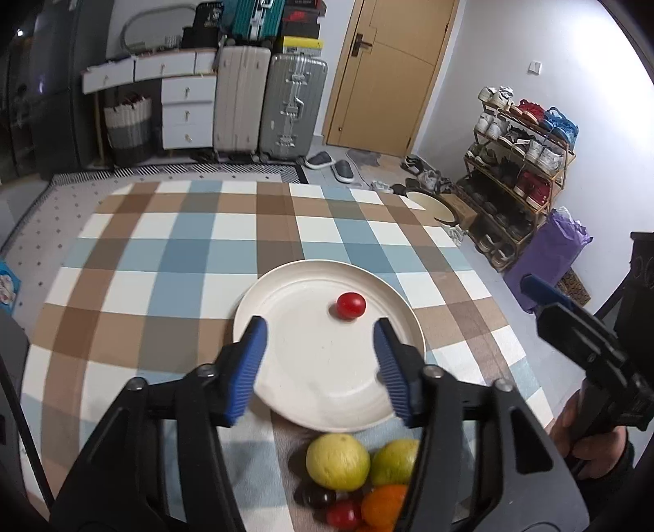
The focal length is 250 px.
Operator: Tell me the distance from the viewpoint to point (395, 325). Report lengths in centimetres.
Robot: 28.4cm
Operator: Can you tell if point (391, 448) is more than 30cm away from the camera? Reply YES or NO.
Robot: NO
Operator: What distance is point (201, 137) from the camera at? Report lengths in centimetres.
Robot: 135.9cm
